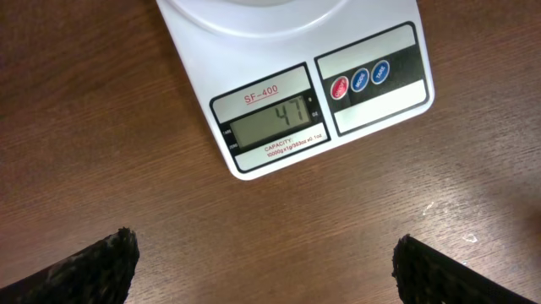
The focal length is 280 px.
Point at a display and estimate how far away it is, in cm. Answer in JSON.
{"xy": [284, 116], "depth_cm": 18.6}
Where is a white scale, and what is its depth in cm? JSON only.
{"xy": [307, 67], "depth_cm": 17.8}
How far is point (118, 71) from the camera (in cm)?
19.7
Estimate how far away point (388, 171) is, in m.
0.21
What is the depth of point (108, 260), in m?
0.08
